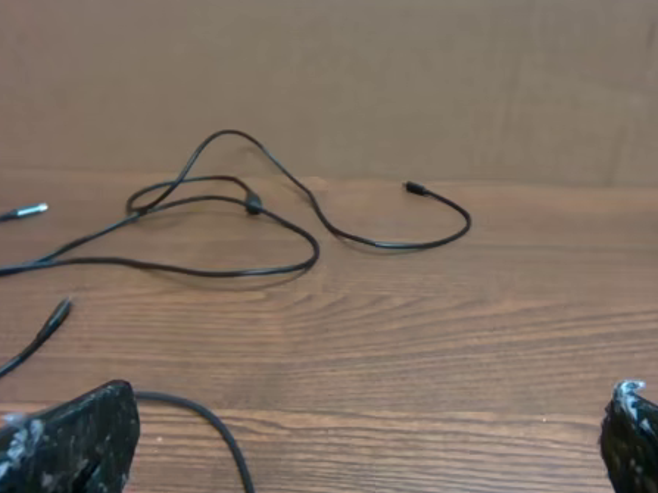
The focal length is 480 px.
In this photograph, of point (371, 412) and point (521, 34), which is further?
point (521, 34)

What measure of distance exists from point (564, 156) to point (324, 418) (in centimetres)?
47.1

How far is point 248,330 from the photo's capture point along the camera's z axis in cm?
37.0

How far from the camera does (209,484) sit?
10.33 inches

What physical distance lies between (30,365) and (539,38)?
0.573 metres

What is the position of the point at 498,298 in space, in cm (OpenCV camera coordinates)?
(14.4, 4.4, 39.4)

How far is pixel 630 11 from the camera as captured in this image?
0.497 m

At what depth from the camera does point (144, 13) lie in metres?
0.555

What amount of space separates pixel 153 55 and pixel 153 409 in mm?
430

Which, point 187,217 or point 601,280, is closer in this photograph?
point 601,280

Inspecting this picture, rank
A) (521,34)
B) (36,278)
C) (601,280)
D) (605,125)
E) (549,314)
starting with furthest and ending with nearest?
(605,125) → (521,34) → (36,278) → (601,280) → (549,314)

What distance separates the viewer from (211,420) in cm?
29.6

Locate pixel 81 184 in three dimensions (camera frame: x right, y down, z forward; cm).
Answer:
(-29.8, -7.5, 61.0)

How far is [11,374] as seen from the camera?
0.340 m

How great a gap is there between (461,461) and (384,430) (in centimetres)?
4.8

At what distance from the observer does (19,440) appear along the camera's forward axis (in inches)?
2.84

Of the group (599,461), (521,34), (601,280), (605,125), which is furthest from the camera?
(605,125)

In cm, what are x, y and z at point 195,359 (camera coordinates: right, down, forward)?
(-9.2, 7.9, 34.5)

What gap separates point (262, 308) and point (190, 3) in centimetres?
36.8

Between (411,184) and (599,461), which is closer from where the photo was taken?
(599,461)

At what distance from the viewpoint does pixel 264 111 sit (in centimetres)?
59.3

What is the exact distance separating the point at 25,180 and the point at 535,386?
0.627 meters

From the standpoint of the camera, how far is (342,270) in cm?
43.7
